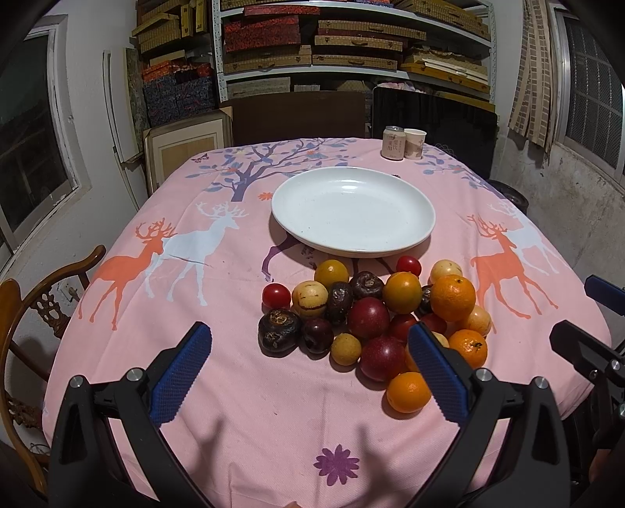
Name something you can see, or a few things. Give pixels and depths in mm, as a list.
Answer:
- plate [423,231]: 316 mm
- tabletop [234,410]: 166 mm

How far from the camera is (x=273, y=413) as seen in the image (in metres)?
0.166

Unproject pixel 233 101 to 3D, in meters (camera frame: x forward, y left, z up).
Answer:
(1.198, 0.465, 0.961)

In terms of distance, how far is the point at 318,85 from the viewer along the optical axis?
1217 millimetres

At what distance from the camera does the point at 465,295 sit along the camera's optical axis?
0.182 m

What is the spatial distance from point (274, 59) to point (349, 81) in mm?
493

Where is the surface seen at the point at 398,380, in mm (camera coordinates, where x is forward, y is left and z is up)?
(161, -70, -96)

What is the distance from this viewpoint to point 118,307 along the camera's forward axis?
0.238m

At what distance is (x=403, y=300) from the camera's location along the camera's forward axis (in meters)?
0.199

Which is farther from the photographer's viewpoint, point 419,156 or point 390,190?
point 419,156

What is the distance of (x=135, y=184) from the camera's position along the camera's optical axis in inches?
50.02

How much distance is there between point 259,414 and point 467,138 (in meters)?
1.856

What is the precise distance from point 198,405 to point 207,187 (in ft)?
1.481

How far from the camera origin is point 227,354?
0.689 feet

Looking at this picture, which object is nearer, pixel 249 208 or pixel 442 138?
pixel 249 208

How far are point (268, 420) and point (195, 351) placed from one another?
117mm

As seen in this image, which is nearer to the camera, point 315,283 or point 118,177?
point 315,283

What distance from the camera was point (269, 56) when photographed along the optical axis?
40.38 inches
